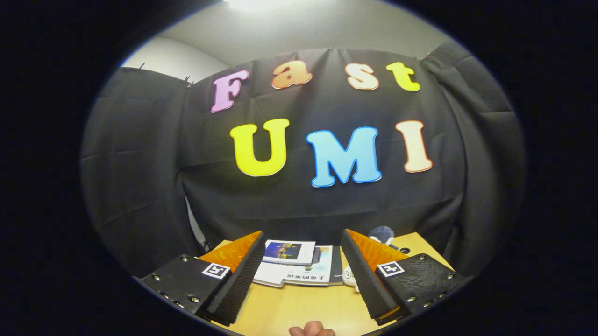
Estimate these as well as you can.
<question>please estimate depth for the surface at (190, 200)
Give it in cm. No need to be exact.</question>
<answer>It's about 91 centimetres away.</answer>
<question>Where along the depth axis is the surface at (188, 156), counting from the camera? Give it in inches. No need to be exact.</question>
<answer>35 inches or so.</answer>
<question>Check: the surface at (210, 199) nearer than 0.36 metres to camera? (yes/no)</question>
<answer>No.</answer>
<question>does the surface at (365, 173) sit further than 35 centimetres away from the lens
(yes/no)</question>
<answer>Yes.</answer>
